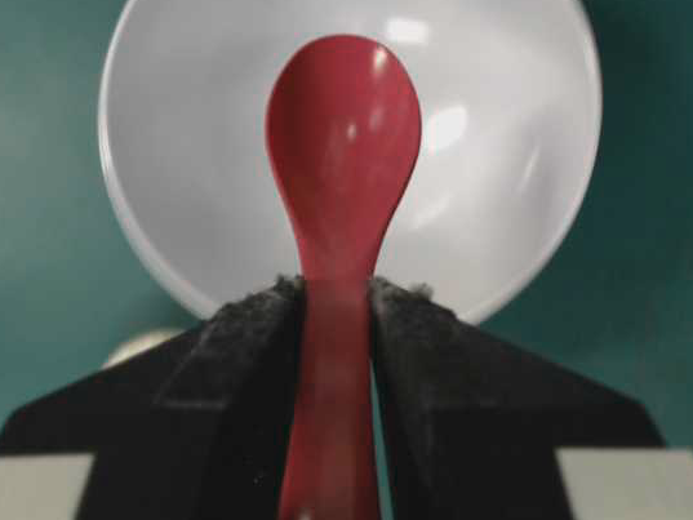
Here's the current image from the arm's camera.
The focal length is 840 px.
The bowl near (x=511, y=105) vs the spoon near (x=342, y=145): is the first one nearer the camera?
Answer: no
The spot at (x=260, y=154) vs the spot at (x=325, y=337): is the first one nearer the camera?
Answer: no
depth of the spot at (x=79, y=225)
Use cm. Number only.
Answer: 34.1
Looking at this photo, what's the depth of the spot at (x=120, y=80)? Use cm. Number only.
Answer: 27.8
How far is the spot at (x=630, y=361) from where the picture was taken? Use cm. Number only.
Answer: 30.7
What's the straight distance from the bowl near (x=511, y=105) over to the spot at (x=260, y=154)? Use cm. Number only.
Answer: 9.4
